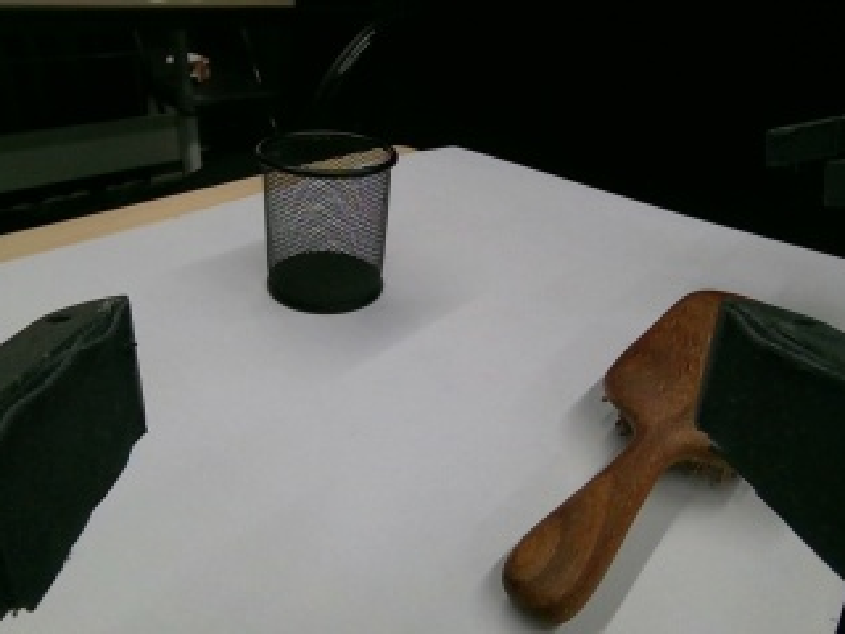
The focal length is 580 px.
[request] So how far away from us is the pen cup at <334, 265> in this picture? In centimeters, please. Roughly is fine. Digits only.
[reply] 37
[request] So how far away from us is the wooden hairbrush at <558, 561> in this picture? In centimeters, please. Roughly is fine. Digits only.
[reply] 21
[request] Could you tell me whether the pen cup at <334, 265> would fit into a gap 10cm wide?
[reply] Yes
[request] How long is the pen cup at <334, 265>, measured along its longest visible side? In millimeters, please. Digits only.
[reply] 127
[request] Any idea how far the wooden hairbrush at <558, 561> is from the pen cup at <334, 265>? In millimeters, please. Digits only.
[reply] 224
